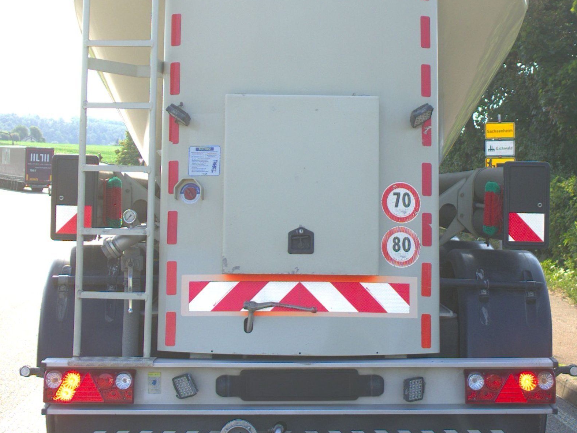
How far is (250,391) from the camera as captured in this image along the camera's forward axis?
19.2 feet

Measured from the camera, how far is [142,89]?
6650 mm

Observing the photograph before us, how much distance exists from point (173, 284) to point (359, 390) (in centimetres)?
101

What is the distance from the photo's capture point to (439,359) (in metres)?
6.01

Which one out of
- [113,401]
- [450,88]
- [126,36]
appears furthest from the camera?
[450,88]

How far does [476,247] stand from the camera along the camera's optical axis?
7975 mm

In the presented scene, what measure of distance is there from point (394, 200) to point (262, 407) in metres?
1.16

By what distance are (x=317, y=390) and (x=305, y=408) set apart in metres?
0.12

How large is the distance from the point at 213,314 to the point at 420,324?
98 cm

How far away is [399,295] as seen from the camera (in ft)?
19.4

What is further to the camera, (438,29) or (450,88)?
(450,88)

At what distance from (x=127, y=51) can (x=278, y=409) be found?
2076 mm

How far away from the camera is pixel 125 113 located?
7425mm

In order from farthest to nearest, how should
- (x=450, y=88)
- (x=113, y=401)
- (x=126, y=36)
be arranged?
(x=450, y=88) → (x=126, y=36) → (x=113, y=401)

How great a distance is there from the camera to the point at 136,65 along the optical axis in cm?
671

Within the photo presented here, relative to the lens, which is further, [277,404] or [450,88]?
[450,88]

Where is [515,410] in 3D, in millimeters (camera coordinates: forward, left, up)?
(5810, -1053, -891)

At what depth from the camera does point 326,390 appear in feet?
19.4

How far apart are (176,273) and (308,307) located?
65 cm

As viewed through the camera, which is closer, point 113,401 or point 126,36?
point 113,401

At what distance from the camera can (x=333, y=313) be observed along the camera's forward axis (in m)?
5.85

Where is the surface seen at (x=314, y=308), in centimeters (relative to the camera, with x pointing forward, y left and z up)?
(582, -12, -43)

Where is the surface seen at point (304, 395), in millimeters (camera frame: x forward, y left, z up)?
(5882, -75, -830)
